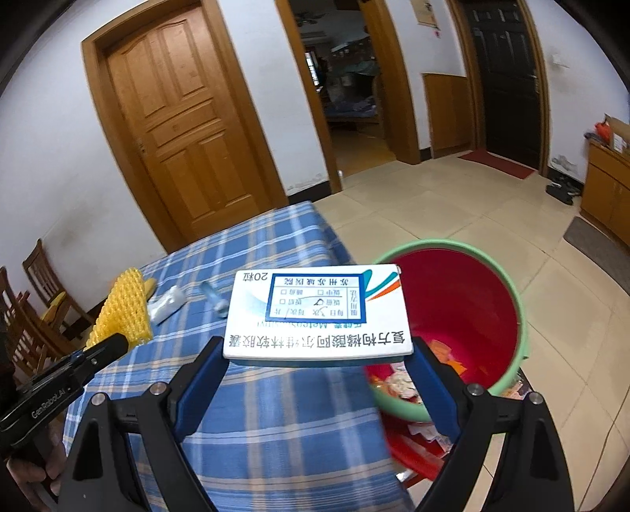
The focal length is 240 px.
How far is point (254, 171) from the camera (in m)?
1.689
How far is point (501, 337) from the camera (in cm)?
24.8
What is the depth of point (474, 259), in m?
0.286
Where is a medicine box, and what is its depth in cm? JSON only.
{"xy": [319, 311], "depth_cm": 10.8}
